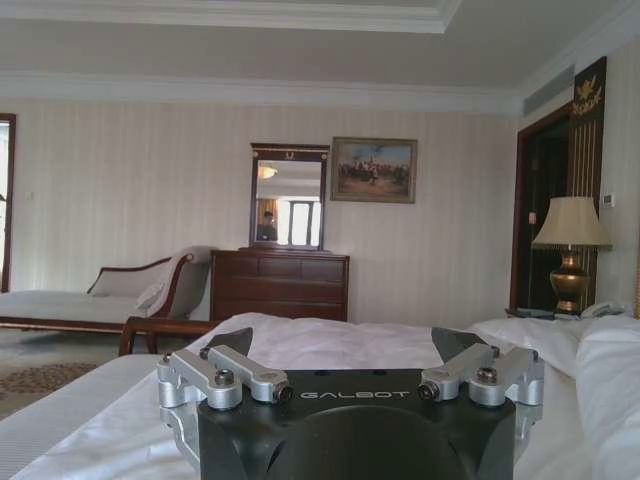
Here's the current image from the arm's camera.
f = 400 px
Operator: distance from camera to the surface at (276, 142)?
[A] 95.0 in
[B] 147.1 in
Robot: B
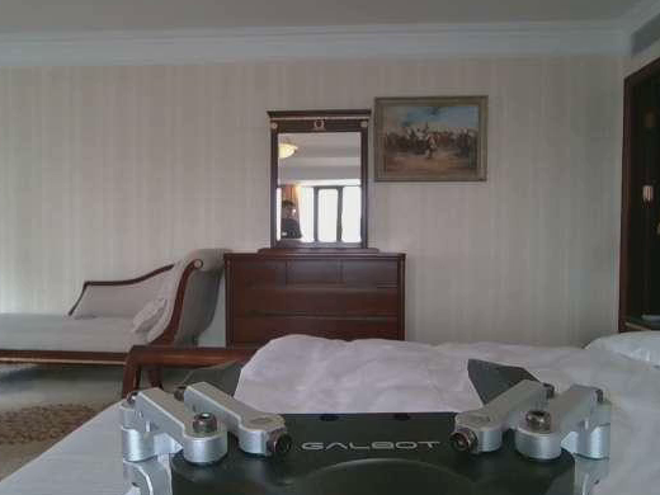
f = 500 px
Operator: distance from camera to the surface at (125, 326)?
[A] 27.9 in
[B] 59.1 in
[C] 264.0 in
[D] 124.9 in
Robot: D
